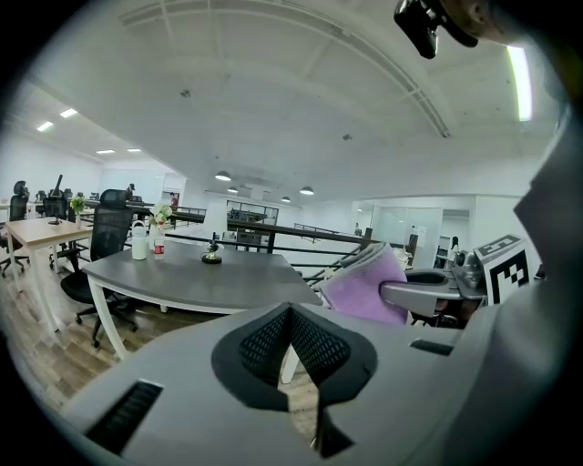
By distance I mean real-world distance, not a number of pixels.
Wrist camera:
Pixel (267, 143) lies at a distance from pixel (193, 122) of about 2.19 metres.
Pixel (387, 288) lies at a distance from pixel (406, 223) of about 5.57 metres.
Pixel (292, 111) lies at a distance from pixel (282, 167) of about 2.71 metres.
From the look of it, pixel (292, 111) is 2.47 metres from the camera.
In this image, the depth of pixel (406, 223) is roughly 4.03 metres.
